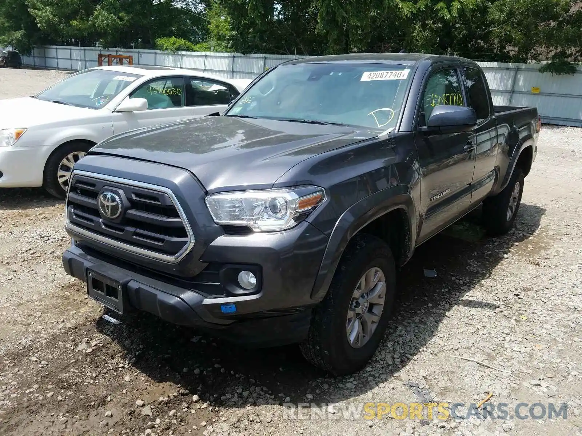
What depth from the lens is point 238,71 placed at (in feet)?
82.3

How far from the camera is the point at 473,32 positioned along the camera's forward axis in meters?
20.1

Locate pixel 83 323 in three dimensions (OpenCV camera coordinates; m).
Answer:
(-1.47, 0.75, 3.47)

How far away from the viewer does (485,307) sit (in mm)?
4027

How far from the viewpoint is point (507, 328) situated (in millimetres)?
3701

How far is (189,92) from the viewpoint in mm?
7168

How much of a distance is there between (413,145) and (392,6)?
1659 cm

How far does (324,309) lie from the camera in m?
2.67

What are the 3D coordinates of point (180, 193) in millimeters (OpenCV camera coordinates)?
(-544, -120, 2428)

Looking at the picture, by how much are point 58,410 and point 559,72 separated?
1826cm

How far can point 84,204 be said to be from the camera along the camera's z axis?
2.89m

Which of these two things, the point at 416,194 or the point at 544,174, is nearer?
the point at 416,194

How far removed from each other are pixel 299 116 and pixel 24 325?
247 cm

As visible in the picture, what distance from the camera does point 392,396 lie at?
2869 millimetres

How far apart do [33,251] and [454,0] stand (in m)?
17.7

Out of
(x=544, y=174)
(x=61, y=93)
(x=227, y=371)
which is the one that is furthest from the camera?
(x=544, y=174)

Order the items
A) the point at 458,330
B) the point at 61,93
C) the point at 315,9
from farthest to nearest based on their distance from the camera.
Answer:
1. the point at 315,9
2. the point at 61,93
3. the point at 458,330

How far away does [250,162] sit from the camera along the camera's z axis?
8.59ft

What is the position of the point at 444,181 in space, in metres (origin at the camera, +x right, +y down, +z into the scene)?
(1.18, -0.28, 3.77)

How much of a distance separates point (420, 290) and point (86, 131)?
4385 mm

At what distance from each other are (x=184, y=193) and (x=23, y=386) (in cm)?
152

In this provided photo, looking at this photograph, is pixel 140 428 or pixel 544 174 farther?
pixel 544 174

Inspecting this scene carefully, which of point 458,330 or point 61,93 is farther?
point 61,93
